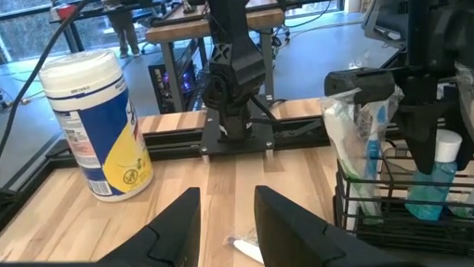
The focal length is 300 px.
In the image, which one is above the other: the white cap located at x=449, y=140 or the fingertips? In the image, the white cap located at x=449, y=140 is above the fingertips.
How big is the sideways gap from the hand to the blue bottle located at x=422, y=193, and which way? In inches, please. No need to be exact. Lining my fingers up with the blue bottle located at x=422, y=193 takes a sideways move of 8 inches right.
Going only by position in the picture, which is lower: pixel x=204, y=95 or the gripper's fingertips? The gripper's fingertips are lower in the picture.
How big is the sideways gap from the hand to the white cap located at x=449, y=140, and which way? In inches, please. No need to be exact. Lining my fingers up with the white cap located at x=449, y=140 takes a sideways move of 8 inches right.
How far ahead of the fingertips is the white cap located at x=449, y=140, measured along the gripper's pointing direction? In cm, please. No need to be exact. The fingertips would draw level with the white cap located at x=449, y=140 after a forward move of 14 centimetres.
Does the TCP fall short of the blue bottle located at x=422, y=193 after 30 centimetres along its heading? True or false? False
